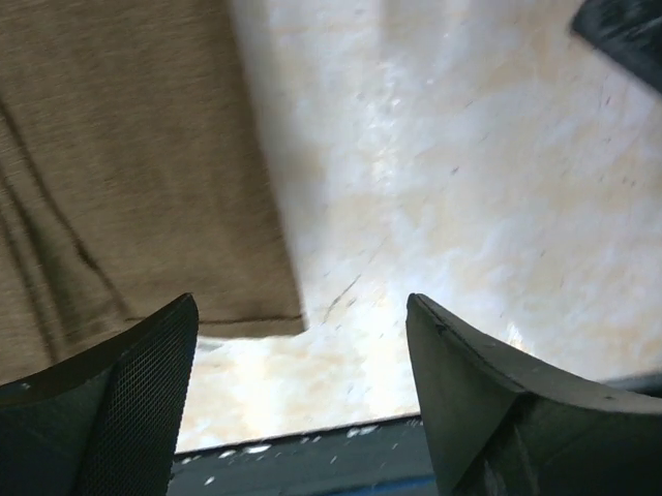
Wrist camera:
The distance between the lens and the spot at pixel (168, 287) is 7.4 in.
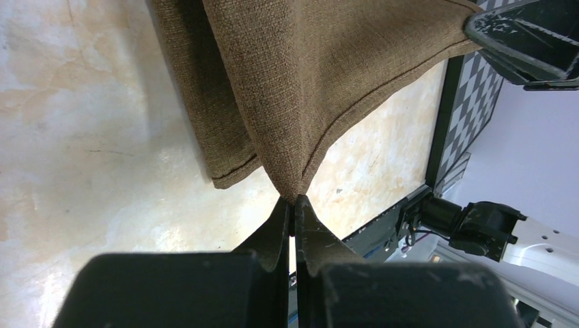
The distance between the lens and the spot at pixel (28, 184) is 4.5 in.
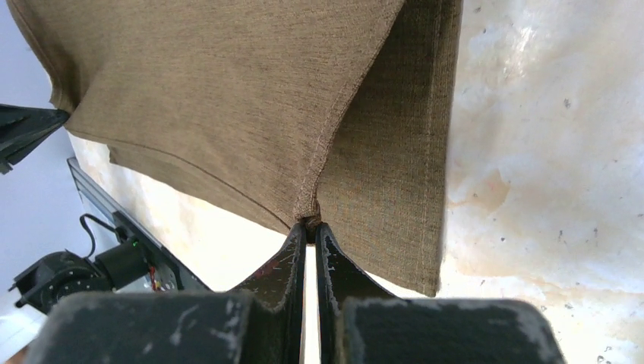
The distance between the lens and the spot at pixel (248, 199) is 10.1 in.
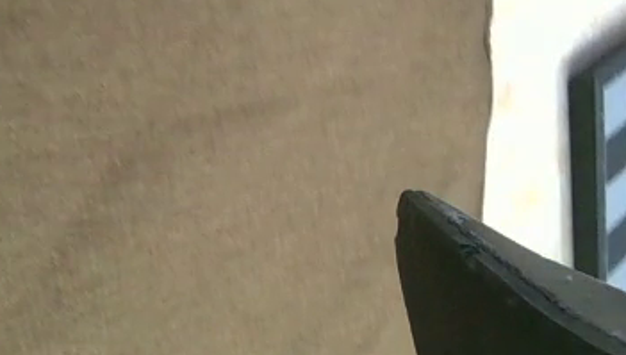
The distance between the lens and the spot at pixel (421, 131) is 16.7 in.
